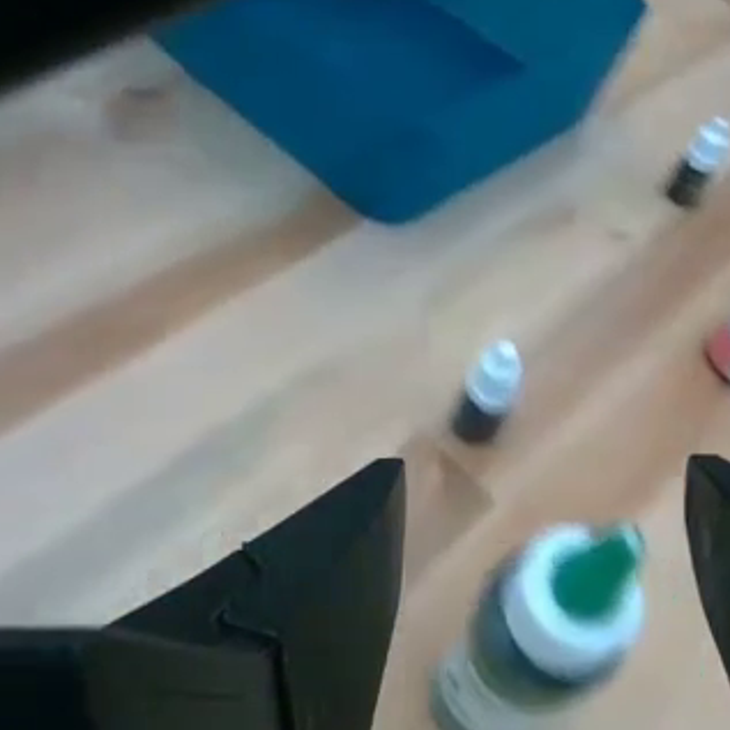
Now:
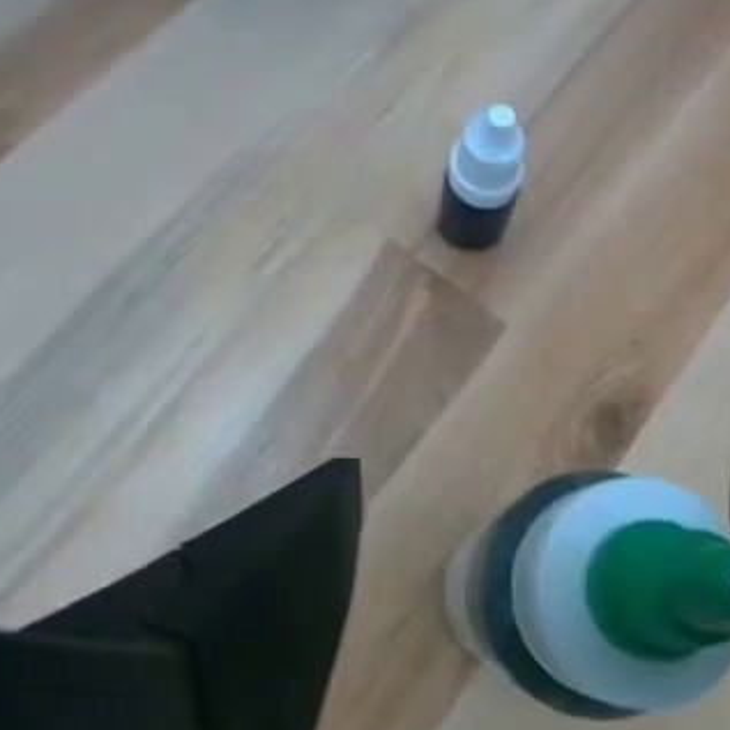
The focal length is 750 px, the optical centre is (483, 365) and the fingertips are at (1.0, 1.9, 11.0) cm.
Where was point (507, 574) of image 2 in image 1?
[498, 603]
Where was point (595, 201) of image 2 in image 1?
[566, 421]
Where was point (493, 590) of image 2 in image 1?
[489, 618]
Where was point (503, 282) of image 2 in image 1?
[496, 469]
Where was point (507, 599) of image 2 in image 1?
[501, 618]
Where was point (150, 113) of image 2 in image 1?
[258, 331]
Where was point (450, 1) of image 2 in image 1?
[475, 280]
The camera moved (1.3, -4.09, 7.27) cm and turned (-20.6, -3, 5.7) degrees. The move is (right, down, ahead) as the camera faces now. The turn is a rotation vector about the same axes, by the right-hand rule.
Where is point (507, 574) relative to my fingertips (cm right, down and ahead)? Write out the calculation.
In image 1: (498, 603)
Lens distortion: small
Without the rotation = (498, 603) rotated by (20.6, 3, -5.7) degrees = (546, 322)
Disparity in y = 322 - 574 = -252 px
Pixels from centre = 322 - 365 = -43 px
Depth = (focal length * move down - pixels from centre * move ahead) / disparity = (750 * (-4.09) - (-43) * 7.27) / (-252) = (-3067.5 - (-312.61)) / (-252) = -2754.89 / (-252) = 10.9 cm
Right of the camera = (x - centre x) * depth / focal length = (507 - 483) * 10.9 / 750 = 0.3 cm
Down from the camera = (y - centre y) * depth / focal length = (574 - 365) * 10.9 / 750 = 3.0 cm
Offset = (right, down, depth) - fingertips = (0.3, 3.0, 10.9) - (1.0, 1.9, 11.0) = (-0.7, 1.1, -0.1) cm
Between the fingers? maybe
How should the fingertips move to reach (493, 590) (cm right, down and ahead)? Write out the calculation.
In image 1: (489, 618)
Lens distortion: small
Without the rotation = (489, 618) rotated by (20.6, 3, -5.7) degrees = (538, 336)
Disparity in y = 336 - 590 = -254 px
Pixels from centre = 336 - 365 = -29 px
Depth = (focal length * move down - pixels from centre * move ahead) / disparity = (750 * (-4.09) - (-29) * 7.27) / (-254) = (-3067.5 - (-210.83)) / (-254) = -2856.67 / (-254) = 11.2 cm
Right of the camera = (x - centre x) * depth / focal length = (493 - 483) * 11.2 / 750 = 0.1 cm
Down from the camera = (y - centre y) * depth / focal length = (590 - 365) * 11.2 / 750 = 3.4 cm
Offset = (right, down, depth) - fingertips = (0.1, 3.4, 11.2) - (1.0, 1.9, 11.0) = (-0.9, 1.5, 0.2) cm
Between the fingers? maybe
